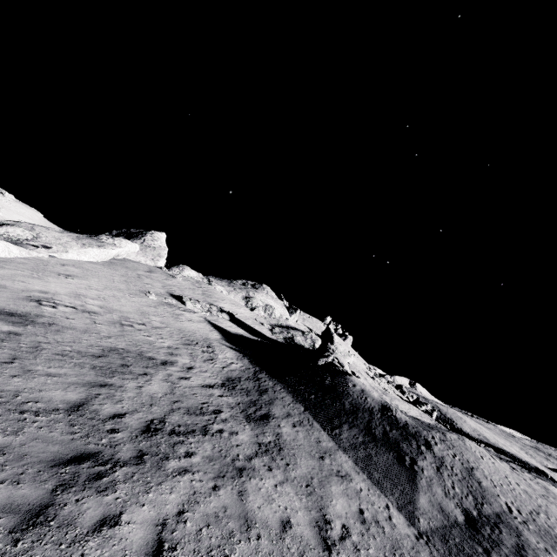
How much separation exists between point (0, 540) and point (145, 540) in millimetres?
2131

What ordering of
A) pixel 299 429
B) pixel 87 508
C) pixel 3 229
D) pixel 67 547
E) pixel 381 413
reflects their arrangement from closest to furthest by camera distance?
pixel 67 547, pixel 87 508, pixel 299 429, pixel 381 413, pixel 3 229

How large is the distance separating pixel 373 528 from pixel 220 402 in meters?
7.39

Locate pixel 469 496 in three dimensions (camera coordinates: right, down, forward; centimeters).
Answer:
(794, 906, 1158)

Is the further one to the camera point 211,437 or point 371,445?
point 371,445

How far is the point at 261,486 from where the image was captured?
8055mm

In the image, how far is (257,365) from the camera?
20391 mm

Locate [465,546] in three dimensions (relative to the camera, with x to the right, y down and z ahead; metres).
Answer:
(5.95, 8.53, 8.88)

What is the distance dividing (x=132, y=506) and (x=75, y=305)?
46.4 ft

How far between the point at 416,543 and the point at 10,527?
32.9ft

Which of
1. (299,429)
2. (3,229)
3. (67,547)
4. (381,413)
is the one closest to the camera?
(67,547)

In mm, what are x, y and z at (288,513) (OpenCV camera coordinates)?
(264, 6214, 7352)

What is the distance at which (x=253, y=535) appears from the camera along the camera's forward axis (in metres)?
6.17

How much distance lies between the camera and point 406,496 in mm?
10375

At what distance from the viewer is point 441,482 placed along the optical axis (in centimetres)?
1175

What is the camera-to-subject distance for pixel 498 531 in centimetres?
1009

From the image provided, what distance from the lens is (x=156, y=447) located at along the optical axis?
789cm

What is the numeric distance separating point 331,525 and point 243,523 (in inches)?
108

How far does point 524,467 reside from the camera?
20.9 m

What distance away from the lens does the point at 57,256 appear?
2302cm

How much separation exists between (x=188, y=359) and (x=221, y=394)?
386cm

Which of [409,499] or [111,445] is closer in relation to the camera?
[111,445]
